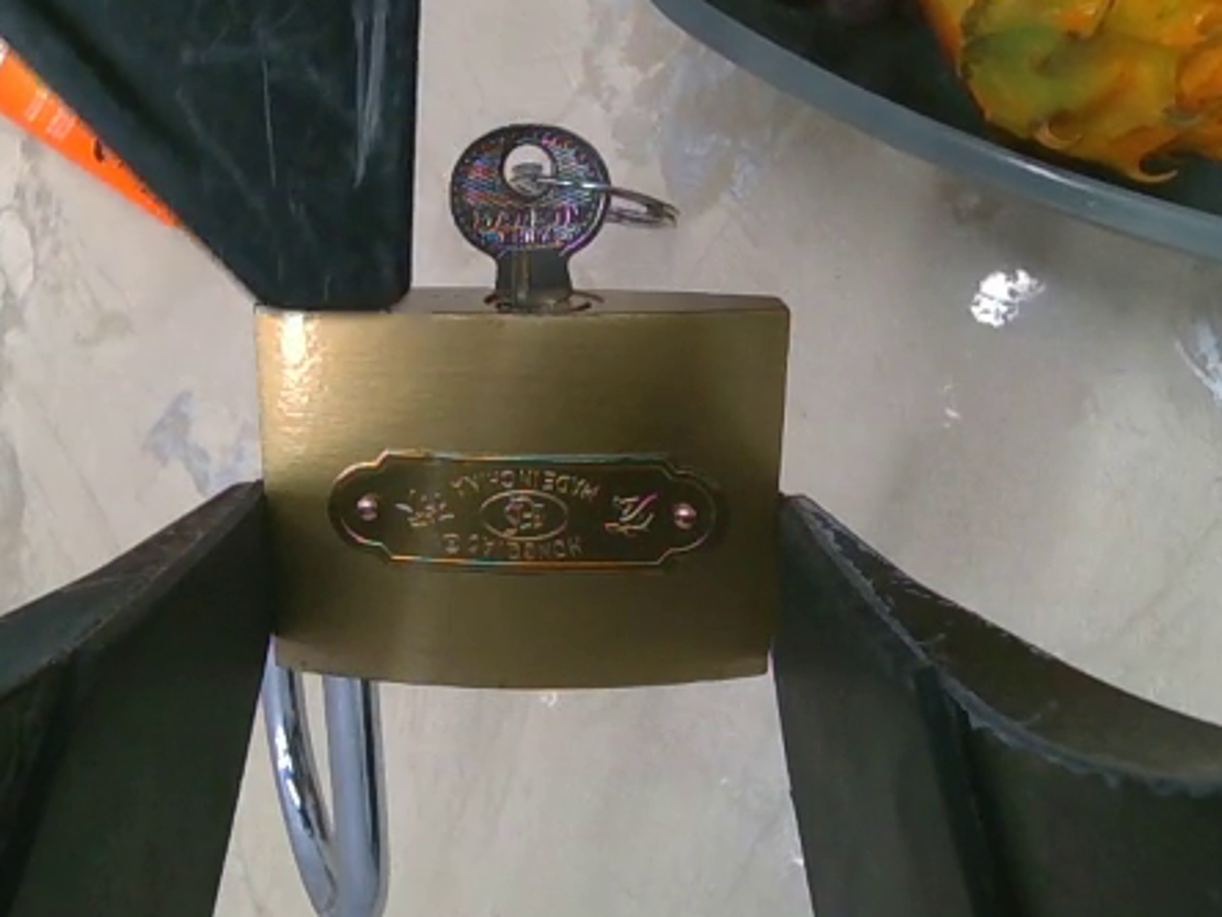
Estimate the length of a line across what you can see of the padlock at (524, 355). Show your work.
Physical span ≈ 7.1 cm
Edges: (524, 128), (524, 687)
Span in pixels = 687 - 128 = 559 px
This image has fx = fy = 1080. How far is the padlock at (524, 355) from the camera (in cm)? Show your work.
Depth = focal length * physical span / span in pixels = 1080 * 7.1 / 559 = 13.7 cm
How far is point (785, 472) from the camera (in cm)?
30.6
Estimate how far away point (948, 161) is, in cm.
23.4
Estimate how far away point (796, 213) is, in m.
0.31
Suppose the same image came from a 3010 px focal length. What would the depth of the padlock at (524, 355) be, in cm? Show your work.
Depth = focal length * physical span / span in pixels = 3010 * 7.1 / 559 = 38.2 cm
